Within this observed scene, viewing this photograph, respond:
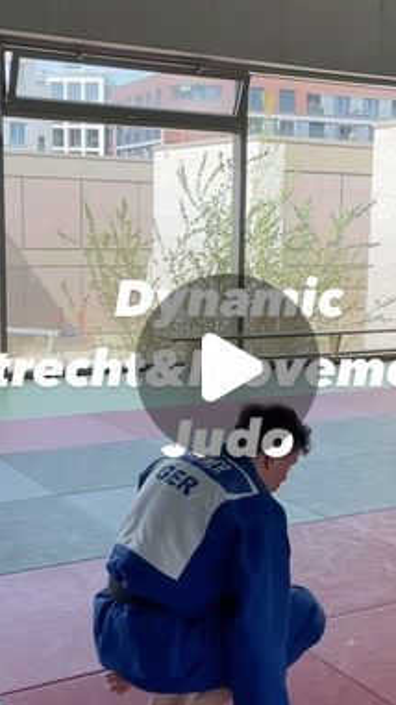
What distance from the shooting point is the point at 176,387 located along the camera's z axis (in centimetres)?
765

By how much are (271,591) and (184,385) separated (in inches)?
212

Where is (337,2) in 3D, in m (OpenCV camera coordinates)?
(1.13, -2.82, 8.14)

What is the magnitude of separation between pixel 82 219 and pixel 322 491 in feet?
13.1

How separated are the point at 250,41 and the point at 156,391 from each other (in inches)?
110

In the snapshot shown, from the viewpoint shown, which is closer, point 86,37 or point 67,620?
point 67,620

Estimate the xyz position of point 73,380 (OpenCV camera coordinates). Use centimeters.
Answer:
(-97, 22, 787)

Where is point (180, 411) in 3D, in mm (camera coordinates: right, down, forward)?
(-117, 397, 6744)

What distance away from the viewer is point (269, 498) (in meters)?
2.38

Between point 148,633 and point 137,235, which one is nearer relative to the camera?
point 148,633

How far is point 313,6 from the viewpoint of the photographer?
805cm

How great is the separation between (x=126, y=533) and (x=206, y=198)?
20.4ft

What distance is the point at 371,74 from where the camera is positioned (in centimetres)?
844

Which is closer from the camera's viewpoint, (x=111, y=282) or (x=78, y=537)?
(x=78, y=537)

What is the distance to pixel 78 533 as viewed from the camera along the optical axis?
425 centimetres

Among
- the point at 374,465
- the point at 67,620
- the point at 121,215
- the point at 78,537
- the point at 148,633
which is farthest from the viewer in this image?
the point at 121,215

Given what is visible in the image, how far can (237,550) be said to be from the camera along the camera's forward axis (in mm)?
2307

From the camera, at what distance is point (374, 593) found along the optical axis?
3.64 m

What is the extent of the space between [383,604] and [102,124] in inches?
206

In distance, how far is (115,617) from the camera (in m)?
2.53

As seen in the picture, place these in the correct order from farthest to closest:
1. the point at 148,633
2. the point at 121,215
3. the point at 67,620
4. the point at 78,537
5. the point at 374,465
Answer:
1. the point at 121,215
2. the point at 374,465
3. the point at 78,537
4. the point at 67,620
5. the point at 148,633

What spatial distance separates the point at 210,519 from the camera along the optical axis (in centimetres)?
234

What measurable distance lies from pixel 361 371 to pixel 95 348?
7.39ft
